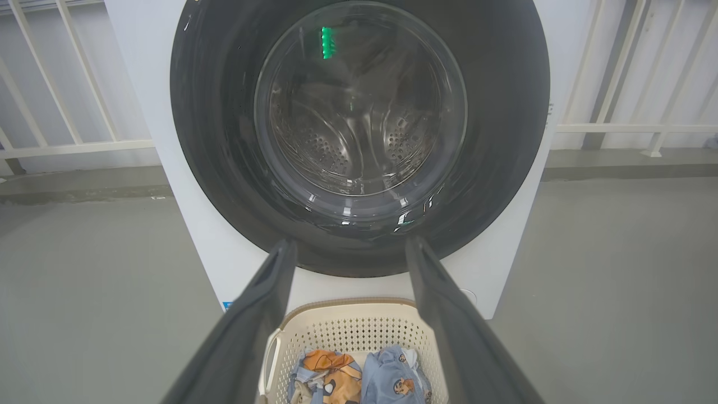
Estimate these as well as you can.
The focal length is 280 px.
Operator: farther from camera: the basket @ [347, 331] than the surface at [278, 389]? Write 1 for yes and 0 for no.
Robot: 1
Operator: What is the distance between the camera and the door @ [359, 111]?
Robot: That's 0.433 m.
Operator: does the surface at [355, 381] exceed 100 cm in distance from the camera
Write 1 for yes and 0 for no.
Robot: 0
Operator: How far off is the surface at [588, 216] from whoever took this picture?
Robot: Looks like 1.016 m.
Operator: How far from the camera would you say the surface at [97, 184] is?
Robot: The surface at [97, 184] sits about 1.152 m away.
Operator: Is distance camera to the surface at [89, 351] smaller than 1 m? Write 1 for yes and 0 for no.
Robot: 1
